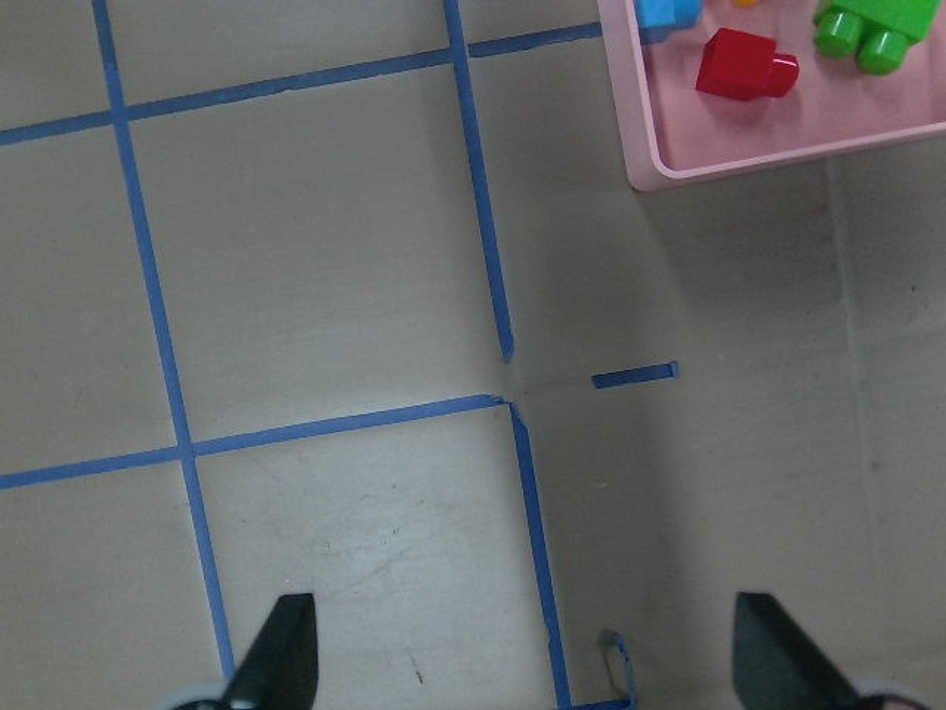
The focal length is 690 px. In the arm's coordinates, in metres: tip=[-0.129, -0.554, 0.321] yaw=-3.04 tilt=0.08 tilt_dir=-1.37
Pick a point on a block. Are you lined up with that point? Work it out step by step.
Block: pixel (744, 67)
Where the gripper would land: (502, 424)
Offset right in the image ≈ 0.156 m
Offset up in the image ≈ 0.229 m
Image right, in the arm's axes = (cos(yaw), sin(yaw)) = (cos(-3.04), sin(-3.04)) = (-0.995, -0.101)
Image up, in the arm's axes = (-sin(yaw), cos(yaw)) = (0.101, -0.995)
Move = offset right × image right + offset up × image up = 0.156 × (-0.995, -0.101) + 0.229 × (0.101, -0.995) = (-0.132, -0.244) m
New position = tip + move = (-0.129, -0.554) + (-0.132, -0.244) = (-0.261, -0.798) m
Distance to move = √((-0.132)² + (-0.244)²) = 0.277 m
Lined up (within 0.02 m)? 0.277 ≥ 0.02, so no
